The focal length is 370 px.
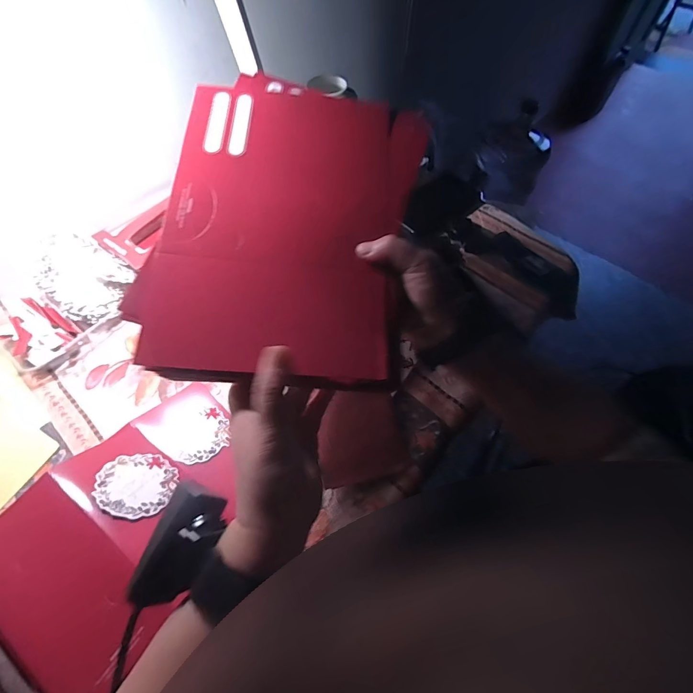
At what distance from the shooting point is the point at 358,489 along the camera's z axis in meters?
0.396

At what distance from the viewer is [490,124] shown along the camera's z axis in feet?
4.601

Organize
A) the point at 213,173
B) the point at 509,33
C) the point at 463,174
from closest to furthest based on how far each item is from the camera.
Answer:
the point at 213,173 < the point at 509,33 < the point at 463,174

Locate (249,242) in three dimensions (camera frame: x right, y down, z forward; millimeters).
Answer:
(-76, -81, 285)

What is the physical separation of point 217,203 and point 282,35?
2.185ft

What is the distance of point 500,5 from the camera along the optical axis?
1.116m

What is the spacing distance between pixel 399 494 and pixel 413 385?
13.0 centimetres

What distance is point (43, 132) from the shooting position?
503 millimetres

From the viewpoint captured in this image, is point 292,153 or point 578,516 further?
point 578,516

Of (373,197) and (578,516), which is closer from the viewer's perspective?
(373,197)

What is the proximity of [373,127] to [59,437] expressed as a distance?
1.548 ft

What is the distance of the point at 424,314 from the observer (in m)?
0.292

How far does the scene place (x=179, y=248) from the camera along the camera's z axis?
27.7 centimetres

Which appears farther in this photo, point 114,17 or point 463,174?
point 463,174

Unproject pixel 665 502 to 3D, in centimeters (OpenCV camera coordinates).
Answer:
(30.3, 14.8, 34.7)

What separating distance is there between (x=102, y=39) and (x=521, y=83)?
1370 millimetres

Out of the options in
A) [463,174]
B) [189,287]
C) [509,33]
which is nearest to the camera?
[189,287]

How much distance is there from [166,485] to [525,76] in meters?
1.674

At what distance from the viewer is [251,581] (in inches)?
8.07

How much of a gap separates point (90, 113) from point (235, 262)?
1.518 feet

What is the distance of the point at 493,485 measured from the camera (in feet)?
1.278

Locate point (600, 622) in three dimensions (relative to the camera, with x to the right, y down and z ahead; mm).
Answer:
(233, 253, 335)

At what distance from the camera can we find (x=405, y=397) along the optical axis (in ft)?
1.457
